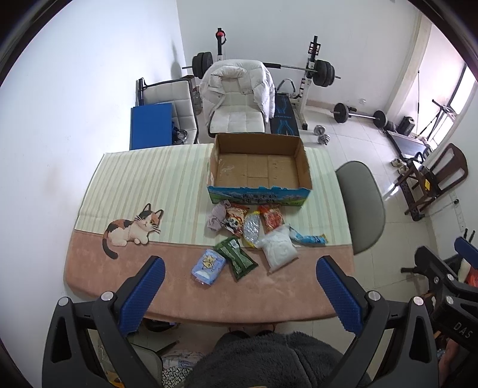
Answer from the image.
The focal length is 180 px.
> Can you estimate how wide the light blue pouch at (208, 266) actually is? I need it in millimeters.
roughly 75 mm
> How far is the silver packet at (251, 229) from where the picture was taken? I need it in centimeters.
roughly 57 cm
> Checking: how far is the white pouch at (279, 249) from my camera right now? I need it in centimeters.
roughly 52 cm
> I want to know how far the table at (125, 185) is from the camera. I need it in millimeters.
roughly 695 mm
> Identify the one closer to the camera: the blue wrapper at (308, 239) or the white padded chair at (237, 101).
the blue wrapper
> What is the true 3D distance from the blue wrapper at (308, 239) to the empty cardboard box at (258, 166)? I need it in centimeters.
roughly 34 cm
